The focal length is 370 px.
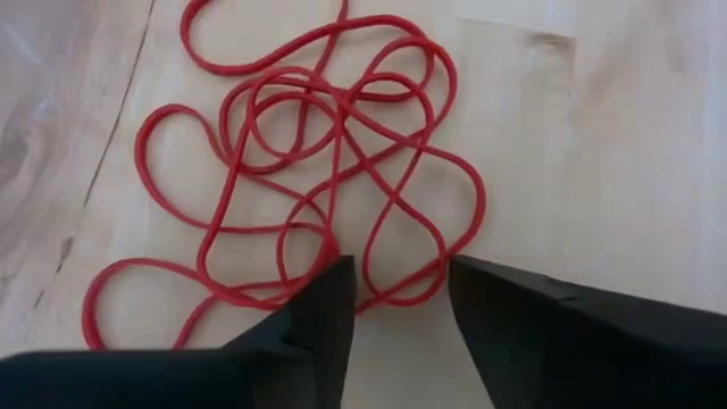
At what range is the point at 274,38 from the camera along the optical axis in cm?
12.1

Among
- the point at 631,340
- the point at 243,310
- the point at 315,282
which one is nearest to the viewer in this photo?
the point at 631,340

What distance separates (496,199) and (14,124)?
0.15 meters

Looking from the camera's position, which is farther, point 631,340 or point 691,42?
point 691,42

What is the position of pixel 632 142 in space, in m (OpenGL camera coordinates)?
(0.085, 0.020, -0.117)

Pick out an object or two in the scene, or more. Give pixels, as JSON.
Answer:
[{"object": "tangled red rubber bands", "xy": [329, 159]}]

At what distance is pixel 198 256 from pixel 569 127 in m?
0.12

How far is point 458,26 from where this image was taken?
0.12 meters

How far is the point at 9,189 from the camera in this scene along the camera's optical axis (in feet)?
0.37

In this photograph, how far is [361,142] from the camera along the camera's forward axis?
11.6 centimetres

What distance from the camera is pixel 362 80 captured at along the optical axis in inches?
4.56

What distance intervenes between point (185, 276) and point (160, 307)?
0.037 feet

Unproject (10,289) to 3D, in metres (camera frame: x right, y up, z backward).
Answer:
(-0.105, -0.024, -0.109)

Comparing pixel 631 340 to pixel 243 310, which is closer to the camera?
pixel 631 340

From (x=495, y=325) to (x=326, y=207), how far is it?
2.31 inches

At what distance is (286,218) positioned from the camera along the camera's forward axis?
11.2 cm

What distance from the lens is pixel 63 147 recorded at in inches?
4.54

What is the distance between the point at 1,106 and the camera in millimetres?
117
